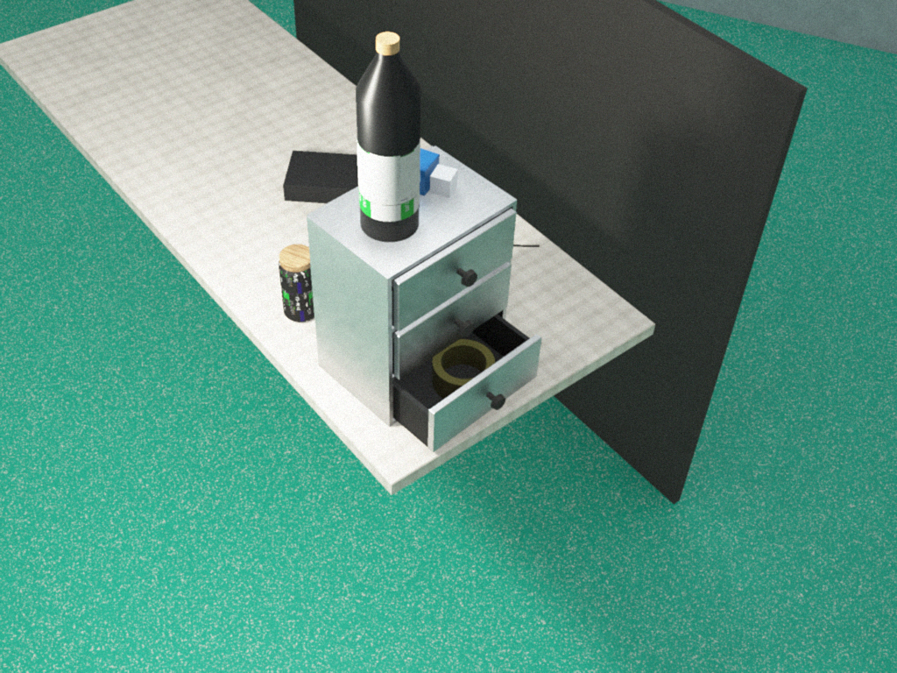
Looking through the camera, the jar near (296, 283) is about 6.2 ft away.
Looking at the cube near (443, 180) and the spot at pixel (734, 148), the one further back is the spot at pixel (734, 148).
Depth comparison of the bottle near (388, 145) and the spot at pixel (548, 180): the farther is the spot at pixel (548, 180).
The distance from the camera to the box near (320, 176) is 7.2 ft.
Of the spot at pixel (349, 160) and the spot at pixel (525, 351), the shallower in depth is the spot at pixel (525, 351).
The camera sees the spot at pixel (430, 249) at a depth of 5.3 ft.
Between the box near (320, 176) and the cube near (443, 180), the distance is 1.9 ft.
